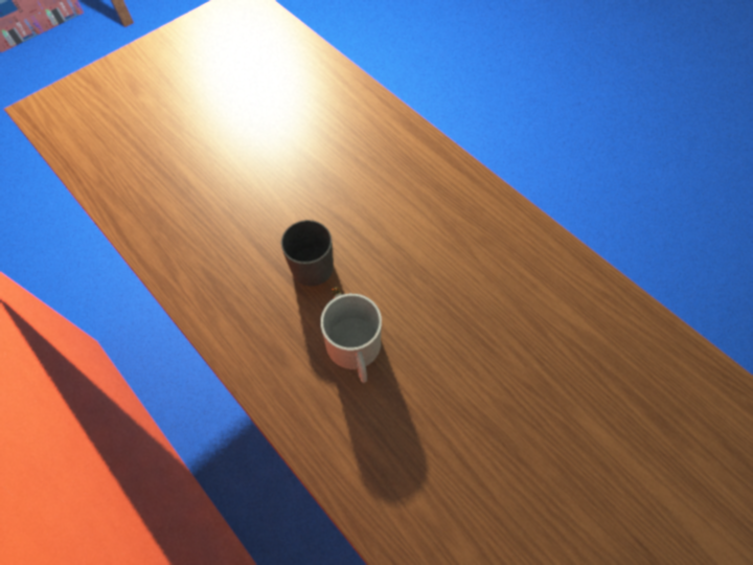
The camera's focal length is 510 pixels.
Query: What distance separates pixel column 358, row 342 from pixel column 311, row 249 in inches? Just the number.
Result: 7.6
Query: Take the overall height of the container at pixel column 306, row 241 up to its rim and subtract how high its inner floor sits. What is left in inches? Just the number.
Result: 3.2
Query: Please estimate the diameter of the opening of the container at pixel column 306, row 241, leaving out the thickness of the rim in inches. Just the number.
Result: 3.1
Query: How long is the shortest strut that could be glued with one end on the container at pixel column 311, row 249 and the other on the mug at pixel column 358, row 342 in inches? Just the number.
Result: 2.9
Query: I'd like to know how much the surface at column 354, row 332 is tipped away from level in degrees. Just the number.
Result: 0
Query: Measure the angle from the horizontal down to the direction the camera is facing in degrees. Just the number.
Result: 63
